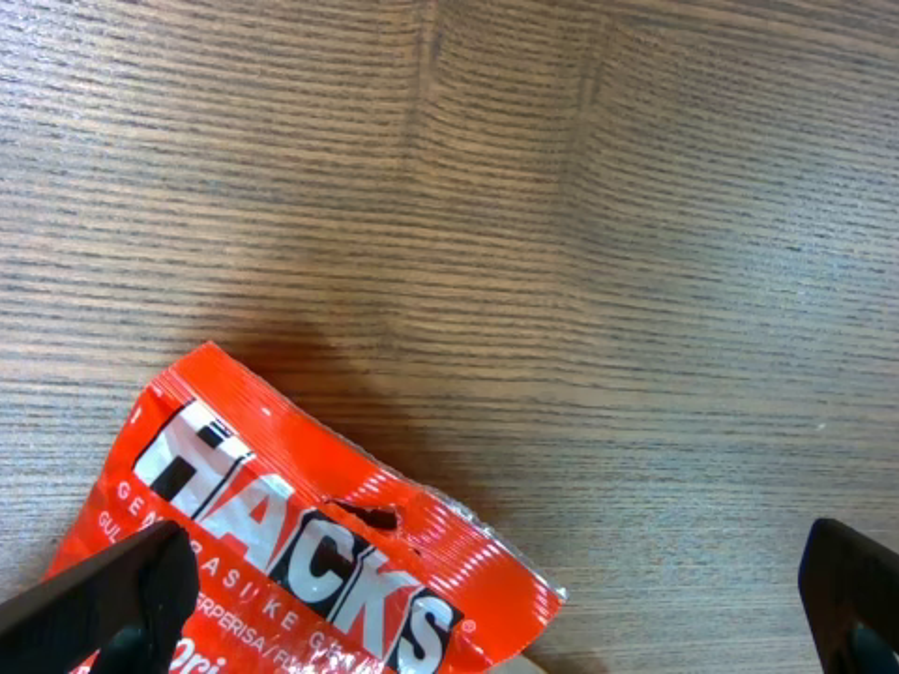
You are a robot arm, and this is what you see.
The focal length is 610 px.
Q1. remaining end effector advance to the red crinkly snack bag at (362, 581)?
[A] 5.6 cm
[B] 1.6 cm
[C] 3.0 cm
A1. [C] 3.0 cm

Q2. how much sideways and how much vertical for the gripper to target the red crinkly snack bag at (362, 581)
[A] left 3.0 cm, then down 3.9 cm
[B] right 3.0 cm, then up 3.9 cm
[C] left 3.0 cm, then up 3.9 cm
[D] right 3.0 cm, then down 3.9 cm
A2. [A] left 3.0 cm, then down 3.9 cm

